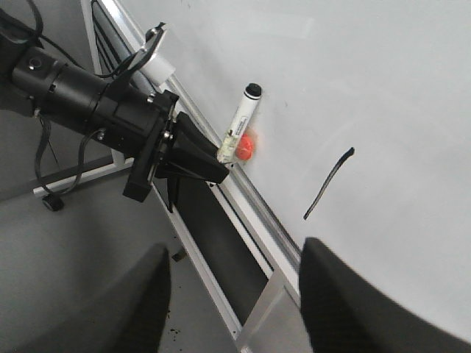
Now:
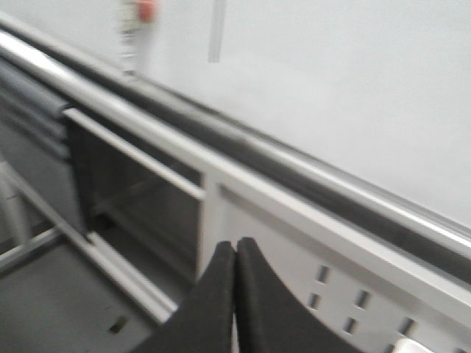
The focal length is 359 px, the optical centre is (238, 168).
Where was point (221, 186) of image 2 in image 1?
[286, 285]
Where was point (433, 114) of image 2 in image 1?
out of view
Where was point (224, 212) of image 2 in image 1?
[284, 297]
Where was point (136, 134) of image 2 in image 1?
[226, 196]
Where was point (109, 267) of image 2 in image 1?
[180, 239]
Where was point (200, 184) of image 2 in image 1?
[269, 266]
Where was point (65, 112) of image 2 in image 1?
hidden
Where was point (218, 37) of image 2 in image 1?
[318, 212]
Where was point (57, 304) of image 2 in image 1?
[134, 222]
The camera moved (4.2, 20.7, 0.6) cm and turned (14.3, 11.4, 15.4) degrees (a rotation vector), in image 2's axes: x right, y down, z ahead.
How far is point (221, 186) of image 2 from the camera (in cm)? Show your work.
Same point in image 1: (286, 285)
Lens distortion: small
Corrected for the turn = (286, 285) rotated by (-14.3, -11.4, -15.4) degrees = (261, 382)
Parallax in y = 382 − 186 = 196 px
Pixels from centre = 382 − 168 = 214 px
Depth = (focal length × move down − pixels from centre × move ahead) / parallax = (359 × 20.7 − 214 × 0.6) / 196 = (7431.3 − 128.4) / 196 = 7302.9 / 196 = 37.3 cm
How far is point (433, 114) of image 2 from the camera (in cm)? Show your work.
Same point in image 1: out of view, so can't triangulate
Depth by eye ≈ 21.8 cm
